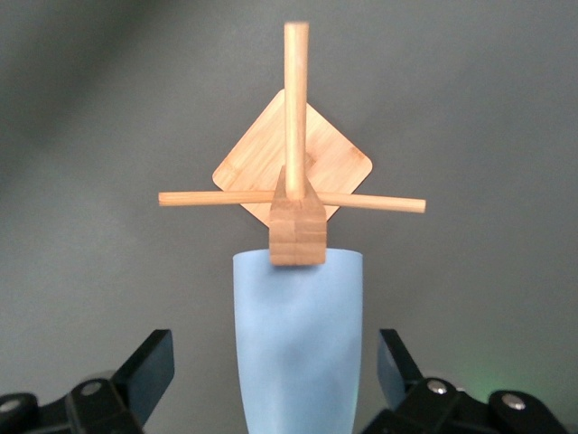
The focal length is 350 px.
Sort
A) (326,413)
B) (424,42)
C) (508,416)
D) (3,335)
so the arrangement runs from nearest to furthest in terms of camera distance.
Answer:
(508,416)
(326,413)
(424,42)
(3,335)

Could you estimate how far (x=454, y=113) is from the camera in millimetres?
472

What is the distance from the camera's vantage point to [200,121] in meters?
0.469

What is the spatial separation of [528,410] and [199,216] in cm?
45.1

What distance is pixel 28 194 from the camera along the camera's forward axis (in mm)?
486

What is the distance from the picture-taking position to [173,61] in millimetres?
454

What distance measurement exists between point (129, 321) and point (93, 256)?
11.1 cm

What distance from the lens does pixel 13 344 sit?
530 millimetres

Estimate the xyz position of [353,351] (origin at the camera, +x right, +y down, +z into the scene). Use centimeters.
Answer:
(3.3, 7.0, 18.5)

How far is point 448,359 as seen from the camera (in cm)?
54.4

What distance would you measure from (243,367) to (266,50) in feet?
1.309

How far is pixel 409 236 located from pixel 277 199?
1.221 feet

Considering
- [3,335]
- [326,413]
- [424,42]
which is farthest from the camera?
[3,335]

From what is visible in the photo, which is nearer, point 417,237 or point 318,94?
point 318,94

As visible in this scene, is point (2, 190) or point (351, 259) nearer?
point (351, 259)

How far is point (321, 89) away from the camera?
0.463 m

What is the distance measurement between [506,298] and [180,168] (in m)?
0.517

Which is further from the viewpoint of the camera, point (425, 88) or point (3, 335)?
point (3, 335)

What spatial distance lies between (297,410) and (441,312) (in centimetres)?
42.4

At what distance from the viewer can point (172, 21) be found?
1.460 feet

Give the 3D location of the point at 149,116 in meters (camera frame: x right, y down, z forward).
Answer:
(-0.191, -0.137, 0.467)

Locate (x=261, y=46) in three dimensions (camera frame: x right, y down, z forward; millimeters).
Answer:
(-39, -223, 452)

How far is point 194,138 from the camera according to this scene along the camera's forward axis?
0.474 meters
